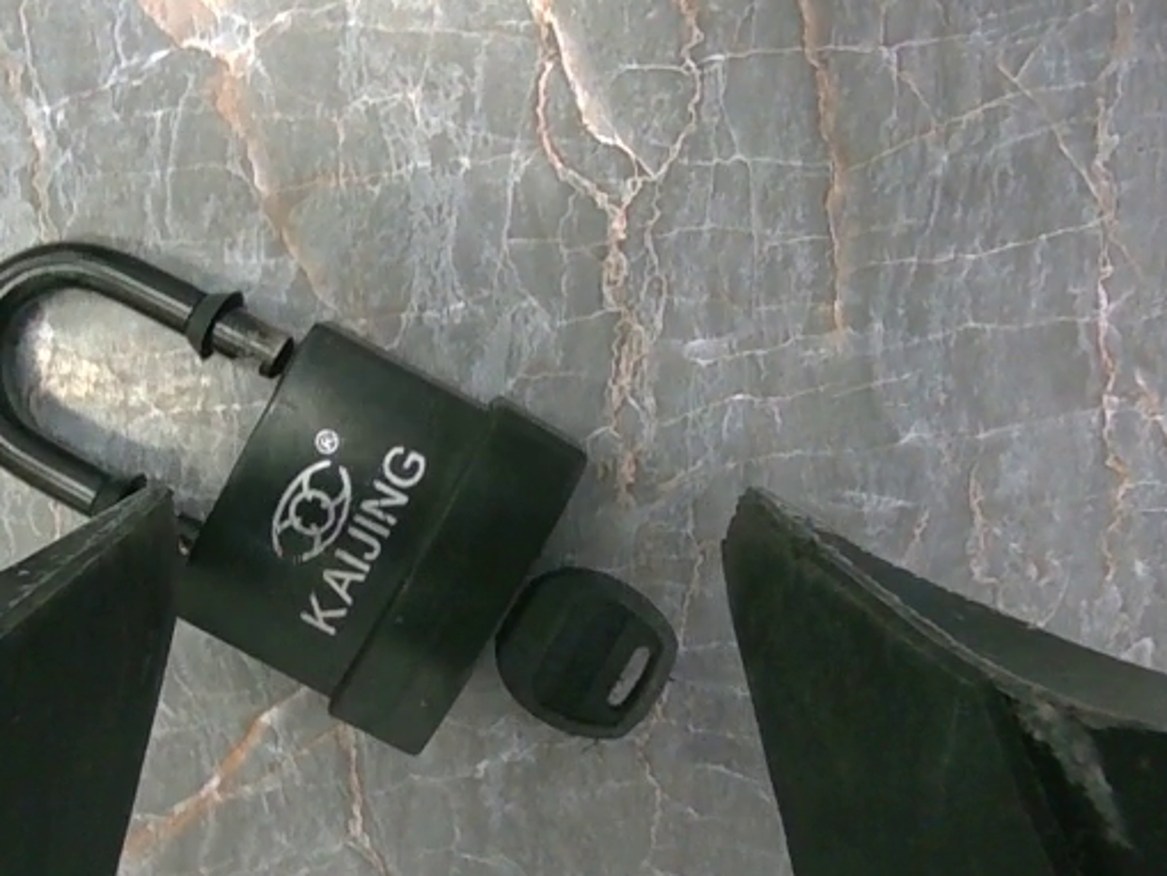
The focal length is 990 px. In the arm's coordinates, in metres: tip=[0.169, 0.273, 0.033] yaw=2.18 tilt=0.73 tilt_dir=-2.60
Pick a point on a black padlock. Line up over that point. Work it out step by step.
Black padlock: pixel (370, 540)
Where the gripper would land: (451, 499)
Offset right in the image ≈ -0.012 m
Offset up in the image ≈ -0.005 m
Image right, in the arm's axes = (cos(yaw), sin(yaw)) = (cos(2.18), sin(2.18)) = (-0.572, 0.820)
Image up, in the arm's axes = (-sin(yaw), cos(yaw)) = (-0.820, -0.572)
Move = offset right × image right + offset up × image up = -0.012 × (-0.572, 0.820) + (-0.005) × (-0.820, -0.572) = (0.011, -0.007) m
Goal = tip + move = (0.169, 0.273) + (0.011, -0.007) = (0.180, 0.266) m
Distance to move = √(0.011² + (-0.007)²) = 0.013 m
Lined up already (within 0.02 m)? 0.013 < 0.02, so yes
